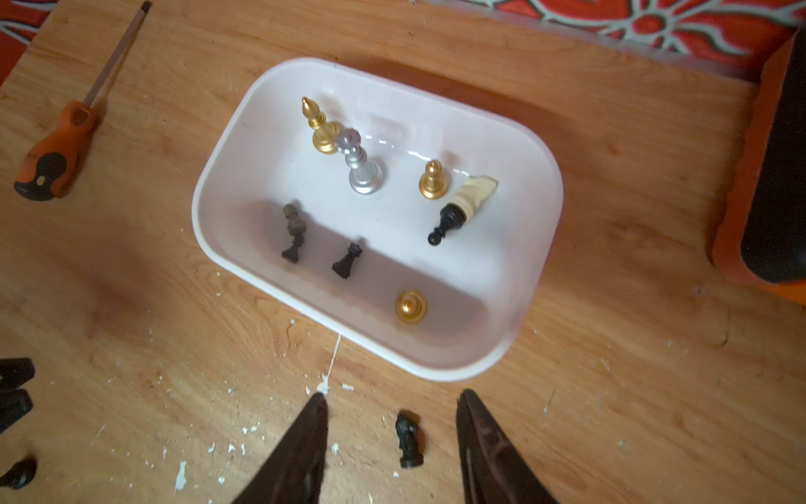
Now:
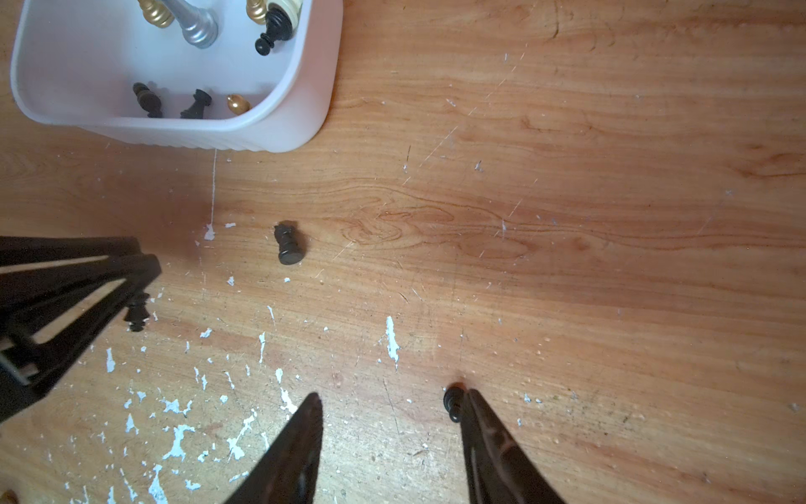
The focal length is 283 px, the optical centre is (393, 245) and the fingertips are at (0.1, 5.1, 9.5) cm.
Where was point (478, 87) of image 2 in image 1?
[636, 362]
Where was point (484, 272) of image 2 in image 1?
out of view
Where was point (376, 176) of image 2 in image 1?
[514, 406]
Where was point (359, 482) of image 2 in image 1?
out of view
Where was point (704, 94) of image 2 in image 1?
out of view
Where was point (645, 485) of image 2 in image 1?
out of view
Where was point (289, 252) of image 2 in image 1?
[411, 458]
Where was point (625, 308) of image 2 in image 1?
out of view
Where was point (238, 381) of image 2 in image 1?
out of view
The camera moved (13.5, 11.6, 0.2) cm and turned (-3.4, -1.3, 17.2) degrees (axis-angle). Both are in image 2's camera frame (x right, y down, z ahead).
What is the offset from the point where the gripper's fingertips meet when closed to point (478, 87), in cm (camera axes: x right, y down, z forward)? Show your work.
Match in image 1: (636, 362)
Lens distortion: small
Corrected for the turn = (636, 362) rotated by (3.4, 1.3, -17.2) degrees = (665, 268)
Parallax in x = 665 - 478 = 187 px
Pixels from centre = 665 - 393 = 272 px
Depth = (focal length * move right - pixels from centre * move ahead) / parallax = (283 * 13.5 - 272 * 0.2) / 187 = (3820.5 - 54.4) / 187 = 3766.1 / 187 = 20.1 cm
Right of the camera ≈ 6.1 cm
Down from the camera ≈ -10.4 cm
From the fingertips = (right, down, depth) - fingertips = (6.1, -10.4, 20.1) - (0.1, 5.1, 9.5) = (6.0, -15.5, 10.6) cm
Between the fingers? no
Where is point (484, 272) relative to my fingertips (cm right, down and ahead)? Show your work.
Match in image 1: out of view, so can't triangulate
Estimated depth ≈ 19.0 cm
Right of the camera = (x - centre x) * depth / focal length = (484 - 393) * 19.0 / 283 = 6.1 cm
Down from the camera = (y - centre y) * depth / focal length = (272 - 245) * 19.0 / 283 = 1.8 cm
From the fingertips = (right, down, depth) - fingertips = (6.1, 1.8, 19.0) - (0.1, 5.1, 9.5) = (6.0, -3.3, 9.5) cm
Between the fingers? no
